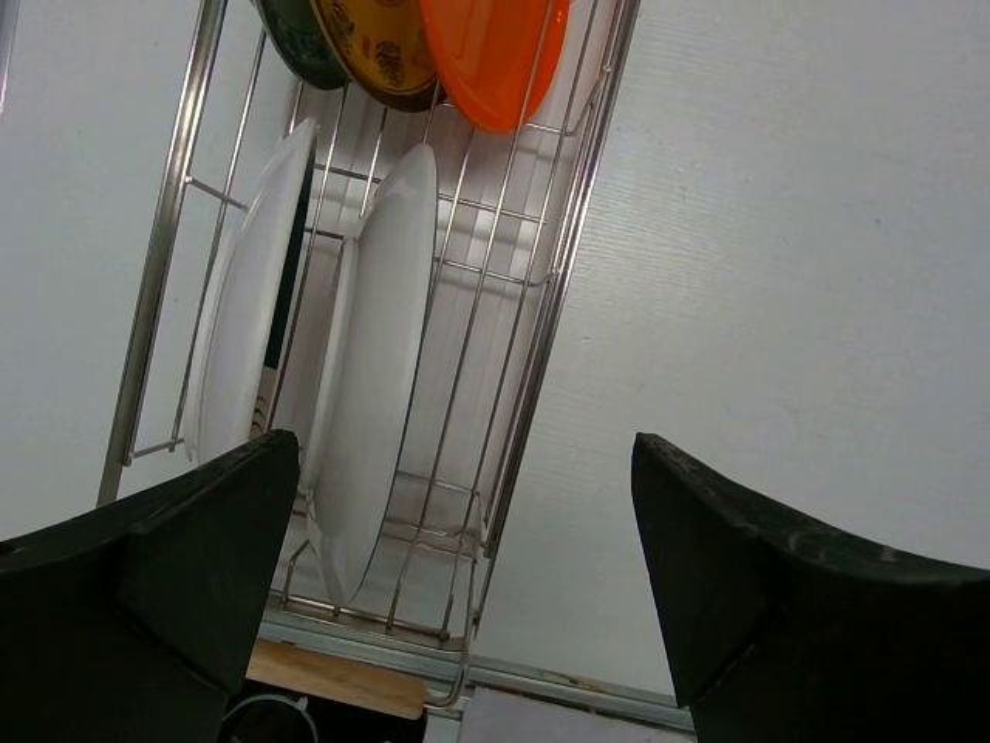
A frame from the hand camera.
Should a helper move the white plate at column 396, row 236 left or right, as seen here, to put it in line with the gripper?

right

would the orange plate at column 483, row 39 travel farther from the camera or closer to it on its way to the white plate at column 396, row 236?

closer

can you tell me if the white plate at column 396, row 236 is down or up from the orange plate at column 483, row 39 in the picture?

down

